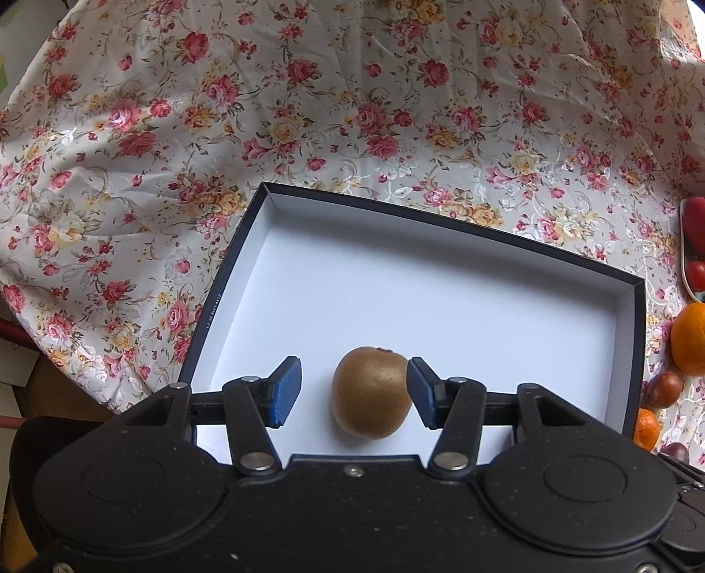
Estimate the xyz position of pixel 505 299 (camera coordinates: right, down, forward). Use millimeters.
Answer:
(116, 10, 238)

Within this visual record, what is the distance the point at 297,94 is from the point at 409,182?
0.432 feet

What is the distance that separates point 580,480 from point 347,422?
0.156 metres

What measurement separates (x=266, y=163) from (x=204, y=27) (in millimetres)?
148

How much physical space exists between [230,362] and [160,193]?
15.3cm

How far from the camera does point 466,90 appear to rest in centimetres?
25.7

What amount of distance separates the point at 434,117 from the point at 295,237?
0.172 meters

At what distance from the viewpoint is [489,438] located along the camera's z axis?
20.0 centimetres

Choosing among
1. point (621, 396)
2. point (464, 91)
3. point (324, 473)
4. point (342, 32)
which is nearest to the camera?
point (324, 473)

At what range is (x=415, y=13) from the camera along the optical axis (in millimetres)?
205

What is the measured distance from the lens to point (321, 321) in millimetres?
246

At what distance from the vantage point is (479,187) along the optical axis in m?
0.285

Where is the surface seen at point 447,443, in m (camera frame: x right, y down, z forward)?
(0.021, 0.035, 0.066)

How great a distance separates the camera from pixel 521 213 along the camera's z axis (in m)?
0.269

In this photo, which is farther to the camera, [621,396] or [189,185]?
[189,185]

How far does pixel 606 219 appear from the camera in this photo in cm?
25.8

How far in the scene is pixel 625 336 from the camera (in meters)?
0.199

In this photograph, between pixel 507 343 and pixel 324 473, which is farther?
pixel 507 343

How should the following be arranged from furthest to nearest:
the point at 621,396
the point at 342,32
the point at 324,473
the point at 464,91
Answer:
the point at 464,91, the point at 342,32, the point at 621,396, the point at 324,473

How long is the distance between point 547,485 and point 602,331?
24.2cm

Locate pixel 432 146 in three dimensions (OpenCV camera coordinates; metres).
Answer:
(0.074, -0.135, 0.292)

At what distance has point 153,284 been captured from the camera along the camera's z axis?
0.270m

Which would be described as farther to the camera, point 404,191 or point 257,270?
point 404,191
